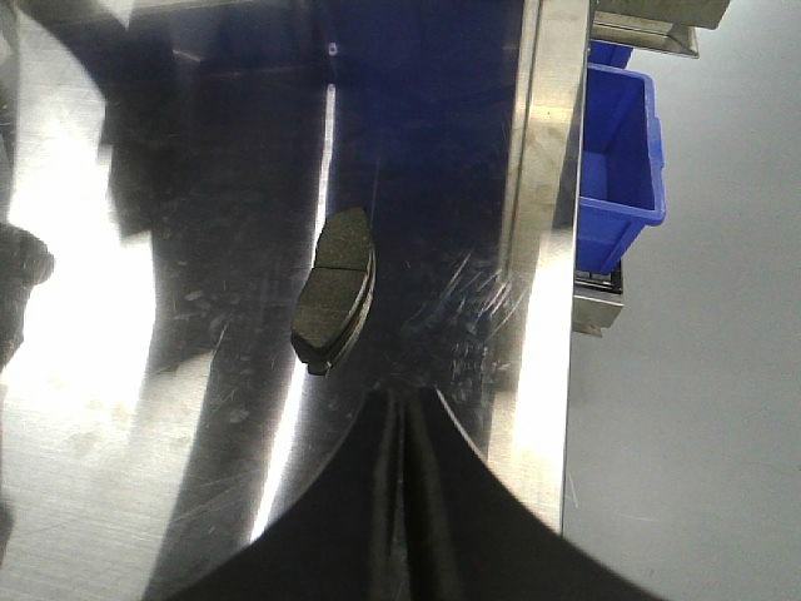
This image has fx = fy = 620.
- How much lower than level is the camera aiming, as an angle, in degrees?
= 56
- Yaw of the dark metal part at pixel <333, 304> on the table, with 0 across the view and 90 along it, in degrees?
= 79
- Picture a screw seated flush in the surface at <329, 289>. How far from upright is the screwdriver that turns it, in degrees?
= 1
